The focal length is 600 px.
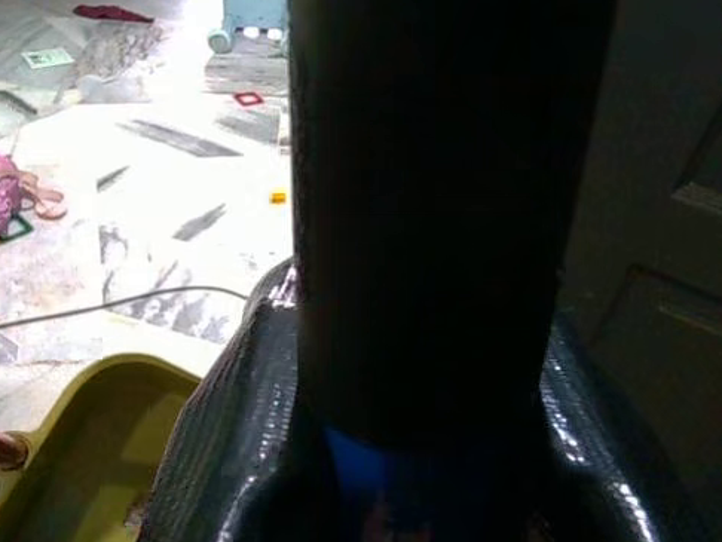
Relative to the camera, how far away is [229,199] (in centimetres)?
139.6

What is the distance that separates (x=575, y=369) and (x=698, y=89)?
1.461 ft

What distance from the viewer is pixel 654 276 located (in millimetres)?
531

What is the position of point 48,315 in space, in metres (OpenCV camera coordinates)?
(-0.569, 0.080, 1.085)

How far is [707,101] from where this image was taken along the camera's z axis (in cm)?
43.2

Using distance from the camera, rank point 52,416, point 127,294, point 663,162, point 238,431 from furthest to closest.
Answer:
point 127,294, point 52,416, point 663,162, point 238,431

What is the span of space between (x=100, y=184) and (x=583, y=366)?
1484mm

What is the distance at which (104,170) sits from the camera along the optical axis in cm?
143.3

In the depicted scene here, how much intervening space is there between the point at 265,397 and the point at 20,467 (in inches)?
22.64

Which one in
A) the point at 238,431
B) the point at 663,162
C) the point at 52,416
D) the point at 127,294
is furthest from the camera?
the point at 127,294

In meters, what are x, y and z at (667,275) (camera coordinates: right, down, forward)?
(0.261, 0.003, 0.525)

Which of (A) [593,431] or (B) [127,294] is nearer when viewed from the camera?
(A) [593,431]

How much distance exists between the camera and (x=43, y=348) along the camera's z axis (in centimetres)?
103.2

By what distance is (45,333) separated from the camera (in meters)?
1.06

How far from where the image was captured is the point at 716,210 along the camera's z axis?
47.3 cm

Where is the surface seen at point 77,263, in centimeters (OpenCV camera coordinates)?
(-56.7, -1.5, 119.2)

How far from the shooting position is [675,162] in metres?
0.47

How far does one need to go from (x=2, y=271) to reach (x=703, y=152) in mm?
1184

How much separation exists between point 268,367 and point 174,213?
4.415 feet

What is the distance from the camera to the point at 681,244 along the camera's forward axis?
19.79 inches

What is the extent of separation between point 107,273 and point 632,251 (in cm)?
97.9

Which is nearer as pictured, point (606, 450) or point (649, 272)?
point (606, 450)
